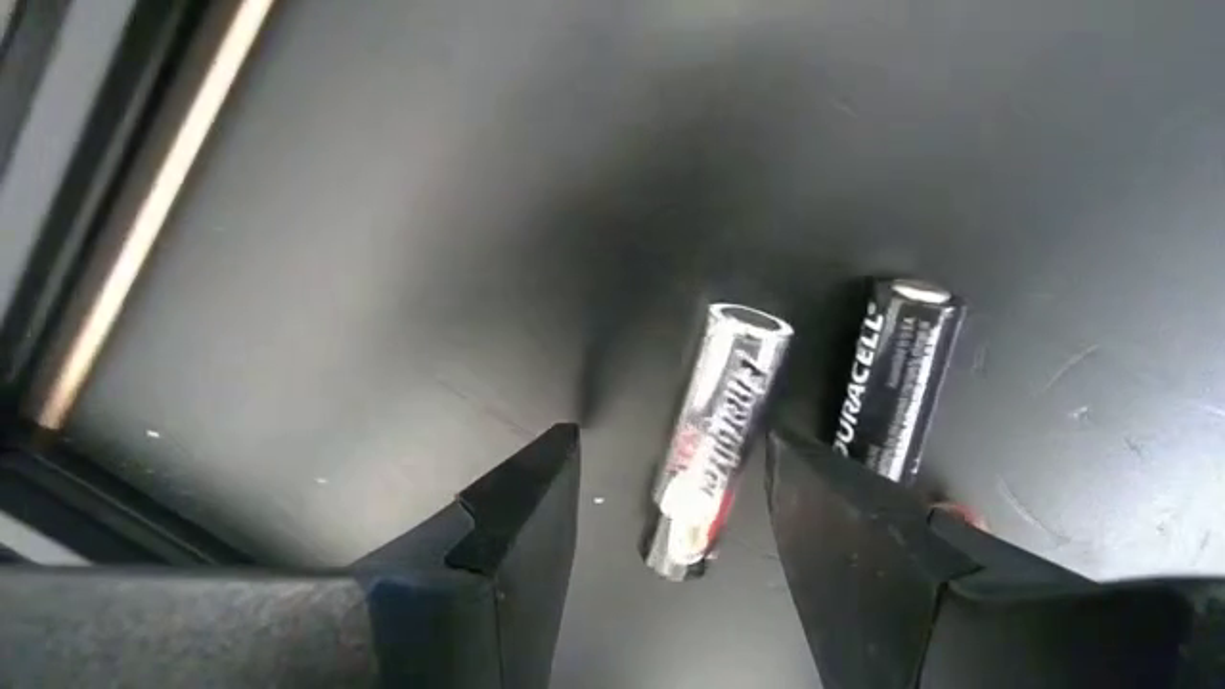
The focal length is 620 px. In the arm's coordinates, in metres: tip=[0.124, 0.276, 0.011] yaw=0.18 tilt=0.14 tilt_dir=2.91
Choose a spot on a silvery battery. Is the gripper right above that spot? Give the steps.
Silvery battery: at (714, 439)
Going straight down, the gripper lands at: (675, 457)
Gap right in the image ≈ 0.007 m
Gap up in the image ≈ 0.005 m
Image right, in the arm's axes = (cos(yaw), sin(yaw)) = (cos(0.18), sin(0.18)) = (0.984, 0.179)
Image up, in the arm's axes = (-sin(yaw), cos(yaw)) = (-0.179, 0.984)
Move = gap right · image right + gap up · image up = 0.007 · (0.984, 0.179) + 0.005 · (-0.179, 0.984) = (0.006, 0.006) m
New position = tip + move = (0.124, 0.276) + (0.006, 0.006) = (0.130, 0.282) m
Distance to move = √(0.006² + 0.006²) = 0.008 m
Lined up (within 0.02 m)? 0.008 < 0.02, so yes
